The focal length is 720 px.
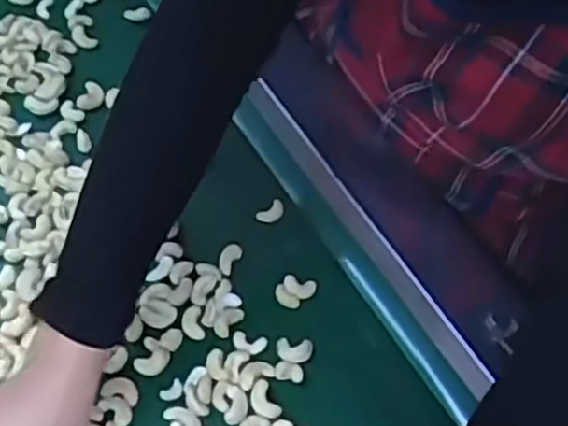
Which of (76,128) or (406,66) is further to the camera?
(76,128)

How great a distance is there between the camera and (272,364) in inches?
19.46

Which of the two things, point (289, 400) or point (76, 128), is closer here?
point (289, 400)

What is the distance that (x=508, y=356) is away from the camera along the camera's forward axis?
48.9 centimetres

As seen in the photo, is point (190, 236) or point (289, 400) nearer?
point (289, 400)

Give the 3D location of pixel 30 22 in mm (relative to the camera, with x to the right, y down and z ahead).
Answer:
(-218, -163, 614)

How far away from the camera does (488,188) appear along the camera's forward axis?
580mm

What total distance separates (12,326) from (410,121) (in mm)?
314

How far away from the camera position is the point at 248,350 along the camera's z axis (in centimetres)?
49.7

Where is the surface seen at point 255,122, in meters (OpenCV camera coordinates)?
(-0.022, -0.070, 0.561)

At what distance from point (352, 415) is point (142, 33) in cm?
38.1

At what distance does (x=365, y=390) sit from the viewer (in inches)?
19.38

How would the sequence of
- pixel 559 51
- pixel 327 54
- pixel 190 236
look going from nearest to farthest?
pixel 559 51 < pixel 190 236 < pixel 327 54

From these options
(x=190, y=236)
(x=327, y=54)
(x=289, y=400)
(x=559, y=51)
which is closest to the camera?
(x=559, y=51)

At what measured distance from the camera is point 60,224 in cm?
52.8

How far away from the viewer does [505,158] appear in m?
0.50

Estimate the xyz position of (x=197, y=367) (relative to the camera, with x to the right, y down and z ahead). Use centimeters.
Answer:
(-5.8, 10.4, 48.4)

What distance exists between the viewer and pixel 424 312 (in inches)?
20.58

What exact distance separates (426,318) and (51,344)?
263mm

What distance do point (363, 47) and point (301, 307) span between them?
20.5 centimetres

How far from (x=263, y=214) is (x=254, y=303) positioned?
0.08 m

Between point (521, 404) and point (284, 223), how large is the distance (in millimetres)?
215

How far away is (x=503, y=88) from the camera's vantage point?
1.427 feet
